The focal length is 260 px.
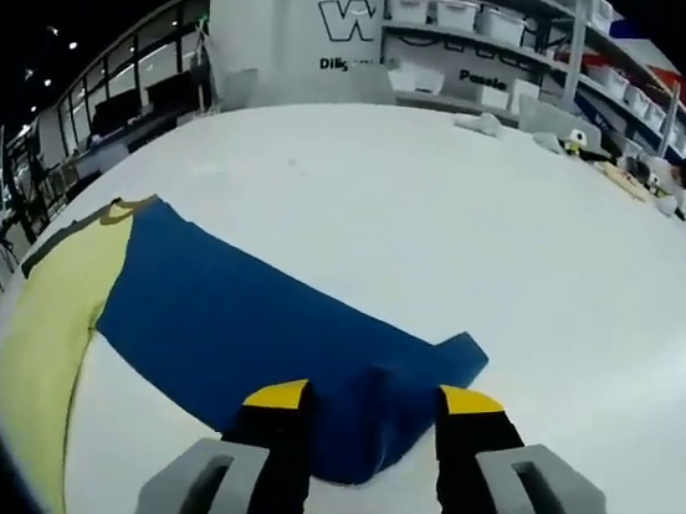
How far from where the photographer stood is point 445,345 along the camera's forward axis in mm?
139

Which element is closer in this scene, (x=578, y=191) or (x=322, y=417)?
(x=322, y=417)

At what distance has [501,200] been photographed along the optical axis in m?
0.28

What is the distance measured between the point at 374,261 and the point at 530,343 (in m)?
0.13

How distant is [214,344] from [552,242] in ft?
1.05

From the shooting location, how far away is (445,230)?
9.01 inches

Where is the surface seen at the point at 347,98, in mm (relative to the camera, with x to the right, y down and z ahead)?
(7, -1505, 2167)

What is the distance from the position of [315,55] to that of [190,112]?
1.27m

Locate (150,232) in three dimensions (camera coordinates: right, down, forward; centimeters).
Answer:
(-21.8, -2.9, 23.7)

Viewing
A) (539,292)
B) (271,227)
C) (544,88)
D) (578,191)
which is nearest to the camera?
(539,292)

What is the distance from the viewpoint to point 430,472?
8.8cm

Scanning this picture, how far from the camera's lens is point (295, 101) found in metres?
2.23

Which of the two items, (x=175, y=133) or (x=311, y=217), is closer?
(x=311, y=217)

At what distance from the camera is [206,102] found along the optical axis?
6.388 feet

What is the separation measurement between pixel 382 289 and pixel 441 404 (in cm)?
9.8

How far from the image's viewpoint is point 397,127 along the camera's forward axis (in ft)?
1.74

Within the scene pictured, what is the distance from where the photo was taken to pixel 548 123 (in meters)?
0.65

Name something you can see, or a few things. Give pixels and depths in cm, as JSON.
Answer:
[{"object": "blue sleeve", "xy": [242, 322], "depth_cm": 15.8}]
